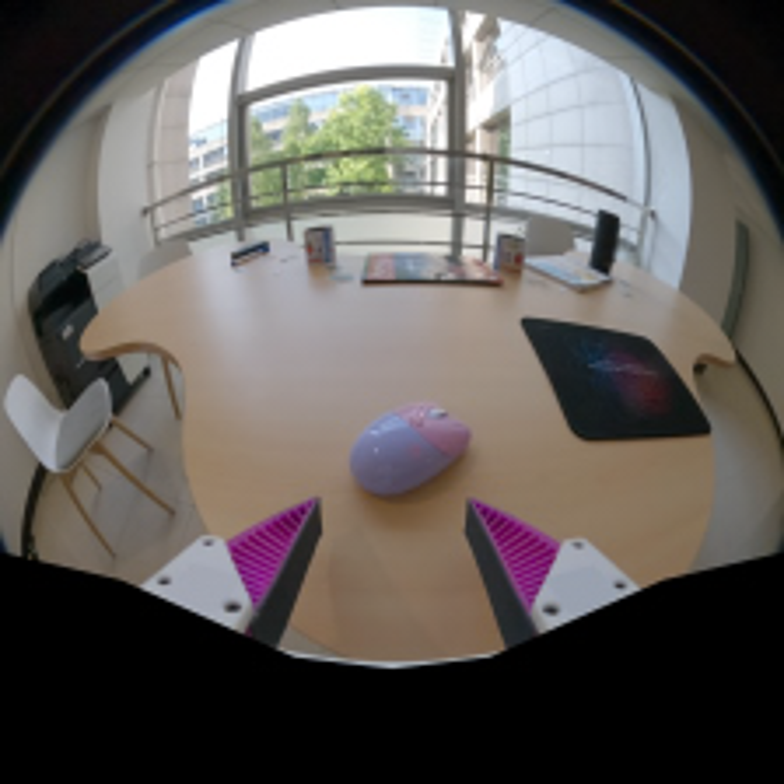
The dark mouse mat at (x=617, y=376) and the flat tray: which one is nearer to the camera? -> the dark mouse mat
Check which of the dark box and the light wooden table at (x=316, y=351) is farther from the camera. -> the dark box
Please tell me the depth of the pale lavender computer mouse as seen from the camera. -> 8 in
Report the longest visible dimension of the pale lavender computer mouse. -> 3 in
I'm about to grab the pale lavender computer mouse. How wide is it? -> 2 in
